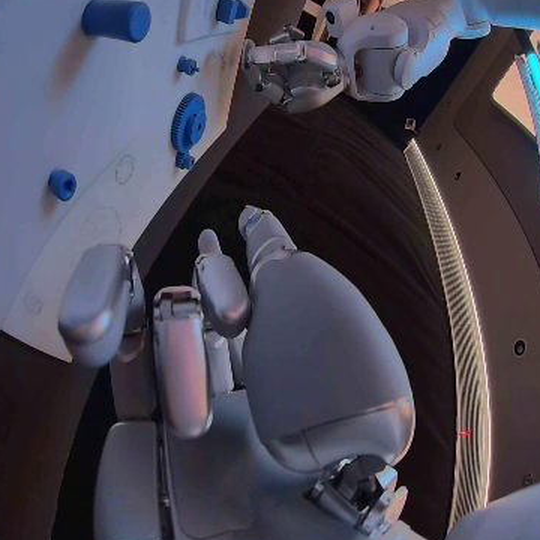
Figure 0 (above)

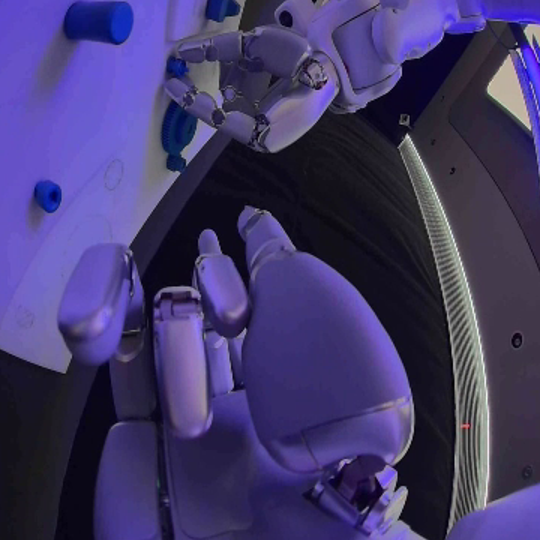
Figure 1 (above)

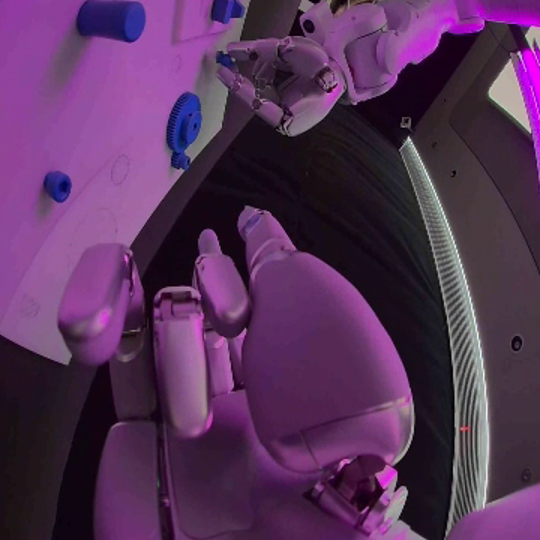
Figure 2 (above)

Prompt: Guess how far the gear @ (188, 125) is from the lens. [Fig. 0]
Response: 7.8 inches from the camera.

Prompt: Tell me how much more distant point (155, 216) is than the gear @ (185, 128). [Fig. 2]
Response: Looks like 3.1 inches.

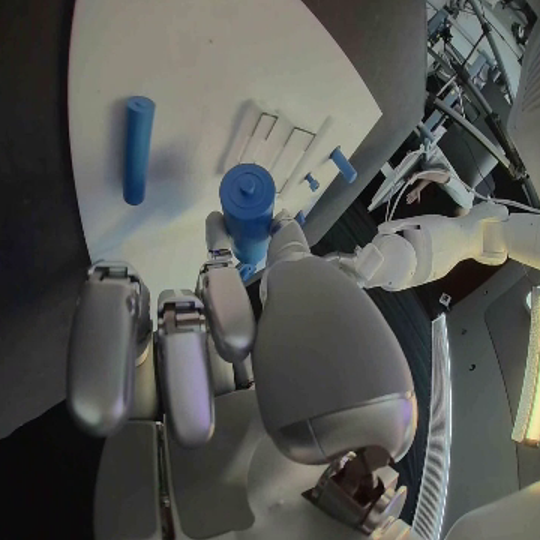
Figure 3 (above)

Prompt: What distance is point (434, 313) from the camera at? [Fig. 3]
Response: It's roughly 98.8 inches from the lens.

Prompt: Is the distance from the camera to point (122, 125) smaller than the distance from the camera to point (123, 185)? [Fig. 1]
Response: Yep

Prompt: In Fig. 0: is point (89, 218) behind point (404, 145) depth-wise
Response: Nope

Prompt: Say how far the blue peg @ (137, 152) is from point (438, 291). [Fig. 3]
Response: They're about 140.0 inches apart.

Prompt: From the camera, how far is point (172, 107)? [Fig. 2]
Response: 7.0 inches.

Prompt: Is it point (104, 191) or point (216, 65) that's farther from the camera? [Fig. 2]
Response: Point (216, 65) is more distant.

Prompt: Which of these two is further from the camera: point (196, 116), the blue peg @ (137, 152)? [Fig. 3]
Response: That's point (196, 116).

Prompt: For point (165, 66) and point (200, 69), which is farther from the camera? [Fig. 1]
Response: Point (200, 69) is farther.

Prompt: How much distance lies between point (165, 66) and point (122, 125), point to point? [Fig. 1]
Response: Approximately 2.5 inches.

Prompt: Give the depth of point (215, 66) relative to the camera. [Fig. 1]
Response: The camera is 8.7 inches from point (215, 66).

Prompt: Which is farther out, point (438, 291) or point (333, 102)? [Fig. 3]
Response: Point (438, 291), I'd say.

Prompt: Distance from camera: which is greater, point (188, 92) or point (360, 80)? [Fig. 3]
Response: It would be point (360, 80).

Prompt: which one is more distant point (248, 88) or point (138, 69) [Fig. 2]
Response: Farther: point (248, 88)

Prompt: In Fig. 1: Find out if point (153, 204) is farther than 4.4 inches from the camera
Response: Yep

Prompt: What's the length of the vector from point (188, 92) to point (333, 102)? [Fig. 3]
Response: Roughly 6.1 inches in a straight line.

